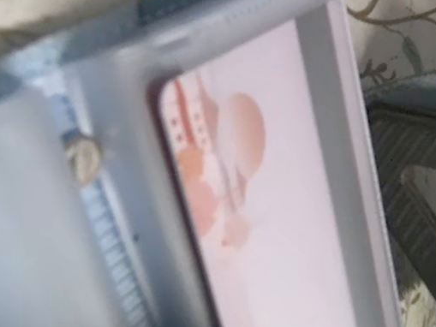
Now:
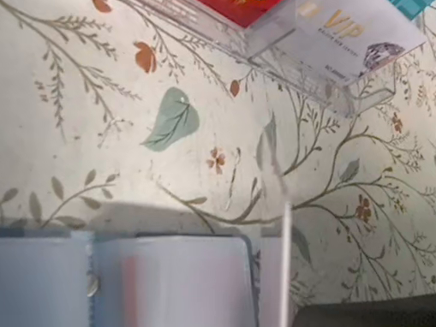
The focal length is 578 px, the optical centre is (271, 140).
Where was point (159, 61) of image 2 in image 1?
out of view
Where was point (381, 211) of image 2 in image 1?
out of view
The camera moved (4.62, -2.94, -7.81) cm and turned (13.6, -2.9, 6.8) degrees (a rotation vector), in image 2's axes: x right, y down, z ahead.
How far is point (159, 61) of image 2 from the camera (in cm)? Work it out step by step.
In image 1: out of view, so can't triangulate
Depth by eye ~ 22.8 cm
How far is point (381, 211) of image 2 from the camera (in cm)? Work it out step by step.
In image 1: out of view, so can't triangulate
Depth by eye ~ 35.3 cm
